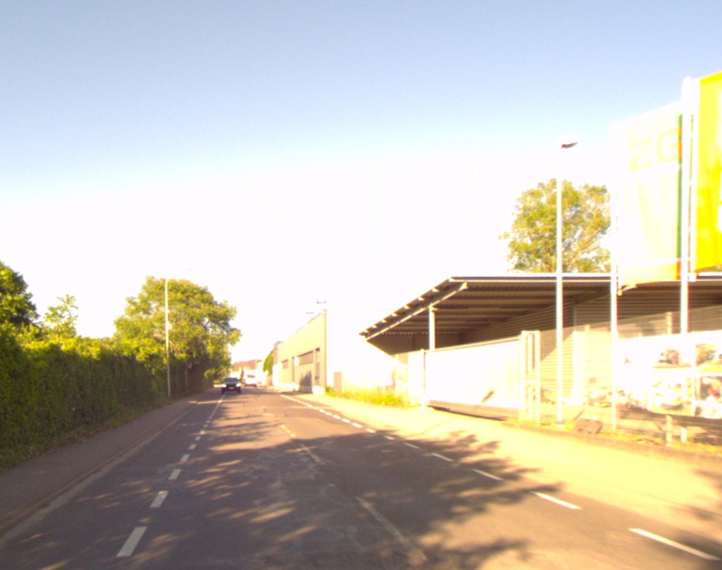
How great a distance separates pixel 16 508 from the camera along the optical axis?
6.42 m

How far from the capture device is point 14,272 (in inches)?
2649

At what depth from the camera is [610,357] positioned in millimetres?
13881

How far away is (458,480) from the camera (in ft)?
32.1

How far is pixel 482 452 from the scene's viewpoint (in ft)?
46.1

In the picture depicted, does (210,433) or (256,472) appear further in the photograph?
(210,433)

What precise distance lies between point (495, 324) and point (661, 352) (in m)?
28.9

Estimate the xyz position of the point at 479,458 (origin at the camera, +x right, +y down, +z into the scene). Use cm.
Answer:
(247, 384, 1299)

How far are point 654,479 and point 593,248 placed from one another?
80.3 metres

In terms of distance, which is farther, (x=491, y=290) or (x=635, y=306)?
(x=635, y=306)

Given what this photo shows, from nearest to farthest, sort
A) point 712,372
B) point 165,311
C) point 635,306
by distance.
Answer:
1. point 712,372
2. point 635,306
3. point 165,311

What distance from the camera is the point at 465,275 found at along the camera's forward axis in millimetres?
26616

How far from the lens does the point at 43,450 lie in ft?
36.1

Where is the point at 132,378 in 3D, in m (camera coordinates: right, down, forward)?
(-9.53, 3.74, 22.22)

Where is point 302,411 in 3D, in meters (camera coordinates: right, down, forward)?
(-2.82, 5.79, 25.95)

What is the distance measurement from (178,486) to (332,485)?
7.93 feet

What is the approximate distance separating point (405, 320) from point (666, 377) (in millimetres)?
23552

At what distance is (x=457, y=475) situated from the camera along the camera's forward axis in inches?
410

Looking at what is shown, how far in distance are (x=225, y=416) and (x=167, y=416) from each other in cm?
257

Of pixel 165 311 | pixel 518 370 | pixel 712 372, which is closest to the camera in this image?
pixel 712 372

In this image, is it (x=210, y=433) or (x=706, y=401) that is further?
(x=210, y=433)

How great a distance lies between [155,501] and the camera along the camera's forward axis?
23.5 feet

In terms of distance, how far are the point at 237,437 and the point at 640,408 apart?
947cm
